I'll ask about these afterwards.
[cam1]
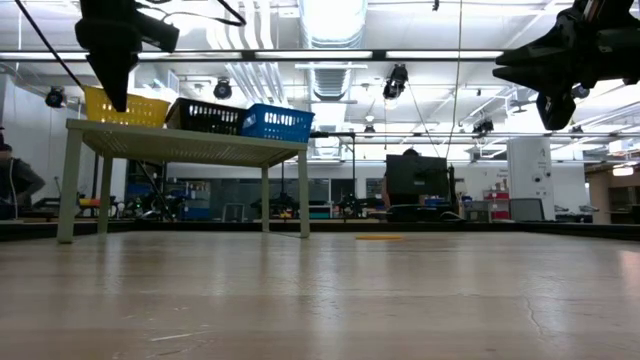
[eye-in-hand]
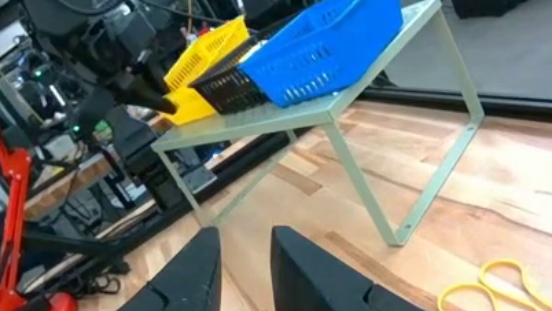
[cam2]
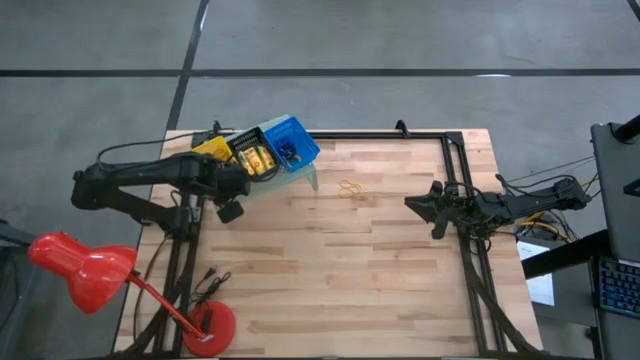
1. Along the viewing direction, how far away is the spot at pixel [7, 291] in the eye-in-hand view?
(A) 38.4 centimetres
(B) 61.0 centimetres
(B) 61.0 centimetres
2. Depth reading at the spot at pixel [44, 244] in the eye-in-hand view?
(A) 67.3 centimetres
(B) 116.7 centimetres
(A) 67.3 centimetres
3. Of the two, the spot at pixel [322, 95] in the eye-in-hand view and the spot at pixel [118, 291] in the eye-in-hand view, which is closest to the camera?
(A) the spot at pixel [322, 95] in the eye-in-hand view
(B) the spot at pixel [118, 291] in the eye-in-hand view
(A) the spot at pixel [322, 95] in the eye-in-hand view
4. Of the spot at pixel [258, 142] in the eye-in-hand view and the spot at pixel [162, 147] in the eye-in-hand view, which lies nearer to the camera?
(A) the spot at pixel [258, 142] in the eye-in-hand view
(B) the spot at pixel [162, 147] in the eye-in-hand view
(B) the spot at pixel [162, 147] in the eye-in-hand view
